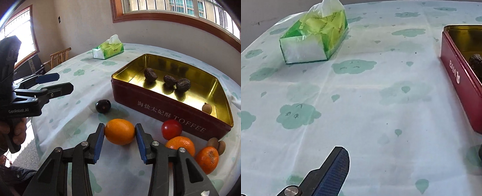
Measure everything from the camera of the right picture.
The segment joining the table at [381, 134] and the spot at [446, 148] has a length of 6.7 centimeters.
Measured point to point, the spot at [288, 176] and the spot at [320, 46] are 22.2 centimeters apart.
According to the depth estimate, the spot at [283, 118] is 25.5 centimeters from the camera.
